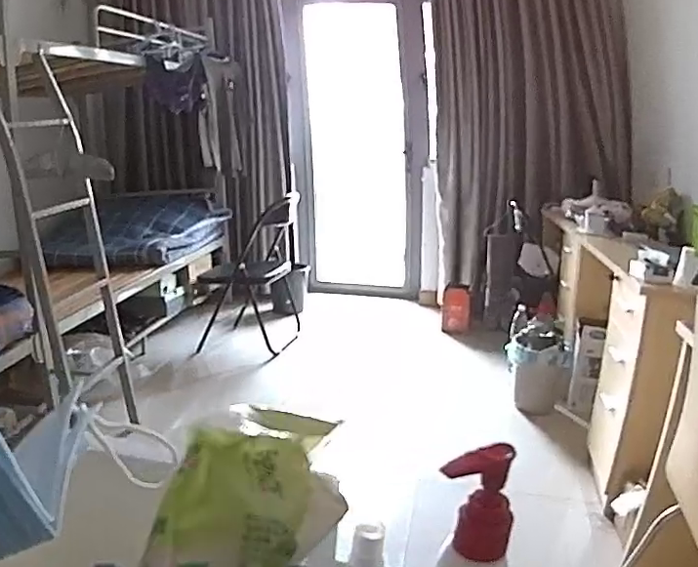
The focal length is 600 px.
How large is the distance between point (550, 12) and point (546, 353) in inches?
81.81

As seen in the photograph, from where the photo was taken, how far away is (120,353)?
1977 mm

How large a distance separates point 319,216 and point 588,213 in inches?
72.40

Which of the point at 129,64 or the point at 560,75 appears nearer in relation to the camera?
the point at 129,64

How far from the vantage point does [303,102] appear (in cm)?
360.1

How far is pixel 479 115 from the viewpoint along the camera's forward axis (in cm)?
333.9

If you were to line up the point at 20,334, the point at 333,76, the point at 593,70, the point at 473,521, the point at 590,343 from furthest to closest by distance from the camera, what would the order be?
1. the point at 333,76
2. the point at 593,70
3. the point at 590,343
4. the point at 20,334
5. the point at 473,521

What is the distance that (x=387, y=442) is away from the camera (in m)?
2.07

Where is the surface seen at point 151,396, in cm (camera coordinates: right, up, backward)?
(-80.3, -45.5, -232.0)

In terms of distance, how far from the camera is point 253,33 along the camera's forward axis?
3394 mm

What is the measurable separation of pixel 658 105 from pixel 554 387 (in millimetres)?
1598

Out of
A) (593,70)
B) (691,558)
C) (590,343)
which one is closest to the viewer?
(691,558)

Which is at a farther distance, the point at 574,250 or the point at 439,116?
the point at 439,116

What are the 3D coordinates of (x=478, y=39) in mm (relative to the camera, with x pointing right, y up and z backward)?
(809, 1434, -3240)

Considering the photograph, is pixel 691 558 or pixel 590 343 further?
pixel 590 343

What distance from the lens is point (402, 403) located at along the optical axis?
235.7 cm

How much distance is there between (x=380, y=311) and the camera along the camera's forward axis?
3.50 metres

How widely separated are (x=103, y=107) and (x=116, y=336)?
229.4 centimetres

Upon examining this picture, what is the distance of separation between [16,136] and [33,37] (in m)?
1.98

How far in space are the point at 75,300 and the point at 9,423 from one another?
51.2 cm

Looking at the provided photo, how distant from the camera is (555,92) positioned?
324.2cm

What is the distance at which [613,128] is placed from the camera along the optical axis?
10.444ft

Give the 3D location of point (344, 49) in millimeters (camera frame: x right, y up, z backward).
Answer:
(40, 1459, -3533)
